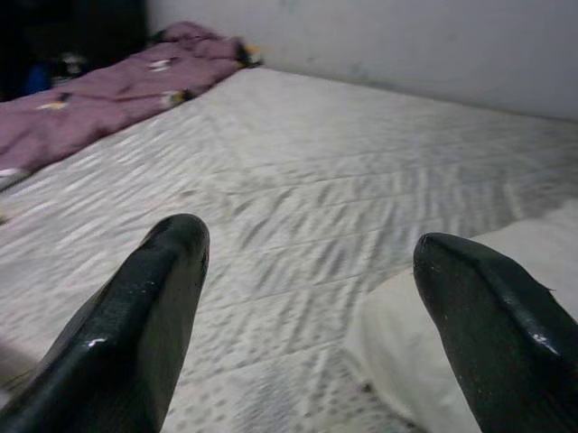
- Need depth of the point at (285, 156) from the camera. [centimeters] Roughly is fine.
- Roughly 94cm
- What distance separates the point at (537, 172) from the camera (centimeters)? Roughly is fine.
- Roughly 95cm
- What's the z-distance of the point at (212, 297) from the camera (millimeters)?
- Roughly 563mm
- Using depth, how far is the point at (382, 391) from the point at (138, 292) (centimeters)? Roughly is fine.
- Roughly 45cm
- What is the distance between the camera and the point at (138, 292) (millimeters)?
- Roughly 63mm
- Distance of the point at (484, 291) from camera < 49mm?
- No
